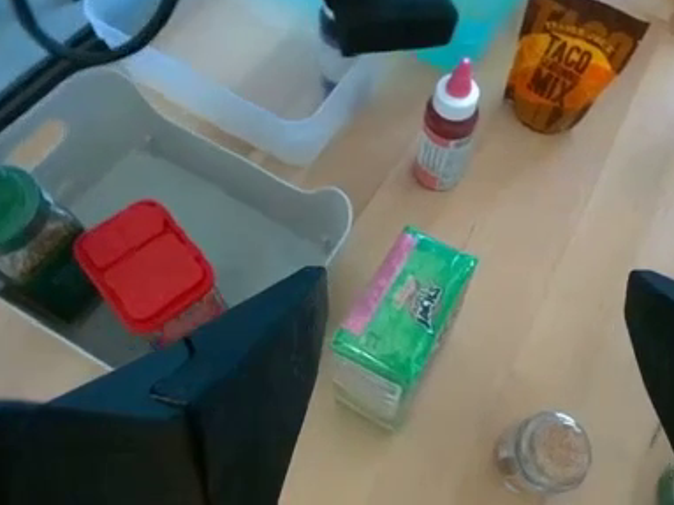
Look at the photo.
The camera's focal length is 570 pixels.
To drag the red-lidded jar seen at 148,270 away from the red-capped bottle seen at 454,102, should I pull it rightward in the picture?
no

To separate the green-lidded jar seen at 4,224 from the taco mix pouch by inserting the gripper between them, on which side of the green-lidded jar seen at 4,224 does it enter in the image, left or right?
right

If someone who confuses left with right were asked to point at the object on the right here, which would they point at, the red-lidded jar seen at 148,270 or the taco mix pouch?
the red-lidded jar

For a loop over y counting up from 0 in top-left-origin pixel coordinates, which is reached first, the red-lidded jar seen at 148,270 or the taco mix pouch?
the taco mix pouch

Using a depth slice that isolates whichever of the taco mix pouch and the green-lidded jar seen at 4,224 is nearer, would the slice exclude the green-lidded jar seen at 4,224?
no

